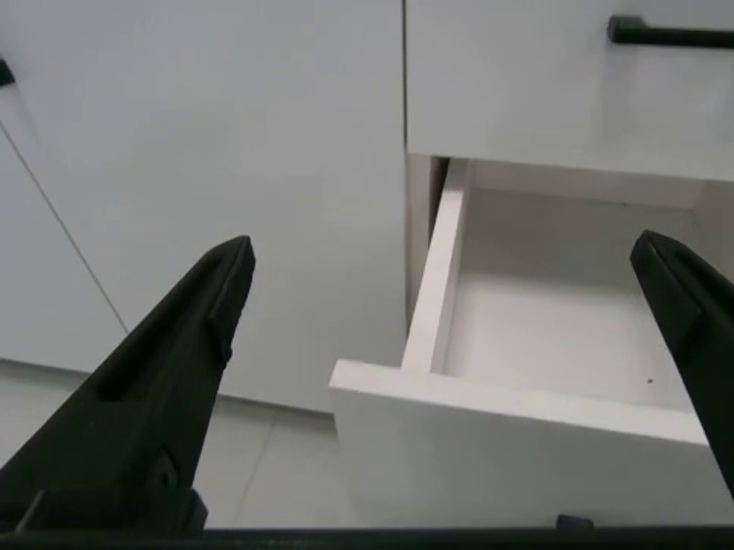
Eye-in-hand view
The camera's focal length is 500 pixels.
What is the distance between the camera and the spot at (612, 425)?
22.4 cm
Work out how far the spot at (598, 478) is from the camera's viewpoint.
25.2 cm
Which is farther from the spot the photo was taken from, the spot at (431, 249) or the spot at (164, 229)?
The spot at (164, 229)
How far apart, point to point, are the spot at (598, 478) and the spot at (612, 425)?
4.7 cm
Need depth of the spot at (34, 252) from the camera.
58.9 cm
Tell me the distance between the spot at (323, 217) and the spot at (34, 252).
35.4 cm
